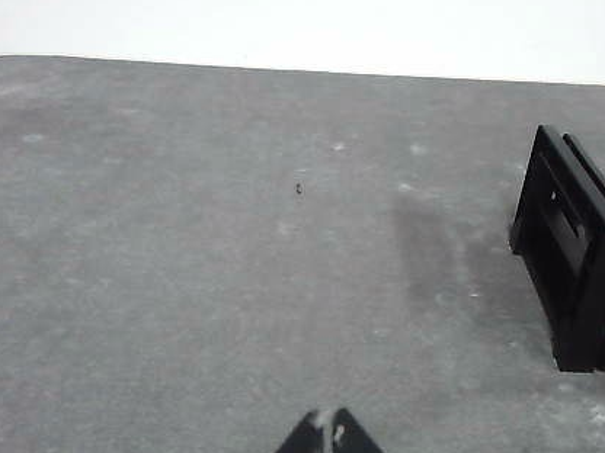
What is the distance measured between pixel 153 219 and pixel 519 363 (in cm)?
23.9

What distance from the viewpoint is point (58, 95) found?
616 mm

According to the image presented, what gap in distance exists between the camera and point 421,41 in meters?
0.70

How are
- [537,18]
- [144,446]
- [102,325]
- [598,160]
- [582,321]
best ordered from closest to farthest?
[144,446] → [582,321] → [102,325] → [598,160] → [537,18]

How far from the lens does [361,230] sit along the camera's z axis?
0.42m

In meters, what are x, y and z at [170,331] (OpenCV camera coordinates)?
(-0.065, 0.052, 0.324)

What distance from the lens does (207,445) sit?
0.26 metres

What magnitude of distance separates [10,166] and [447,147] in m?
0.33

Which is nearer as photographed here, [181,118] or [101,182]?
[101,182]

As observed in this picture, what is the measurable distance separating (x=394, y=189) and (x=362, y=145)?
8.1cm

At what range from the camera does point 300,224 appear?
42.3 centimetres

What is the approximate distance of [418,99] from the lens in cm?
64.5

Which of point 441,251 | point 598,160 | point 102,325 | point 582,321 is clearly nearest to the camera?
point 582,321

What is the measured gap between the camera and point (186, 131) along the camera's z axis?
0.55 meters

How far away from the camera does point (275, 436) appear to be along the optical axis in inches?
10.48

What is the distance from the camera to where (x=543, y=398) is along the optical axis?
29.0cm

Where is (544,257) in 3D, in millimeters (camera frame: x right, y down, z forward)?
(133, 17, 359)

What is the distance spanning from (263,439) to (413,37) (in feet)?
1.74

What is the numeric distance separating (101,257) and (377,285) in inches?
6.22

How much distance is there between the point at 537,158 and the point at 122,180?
275 mm

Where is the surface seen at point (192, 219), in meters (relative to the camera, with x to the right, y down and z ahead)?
(-0.070, -0.004, 0.424)

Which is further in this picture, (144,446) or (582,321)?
(582,321)
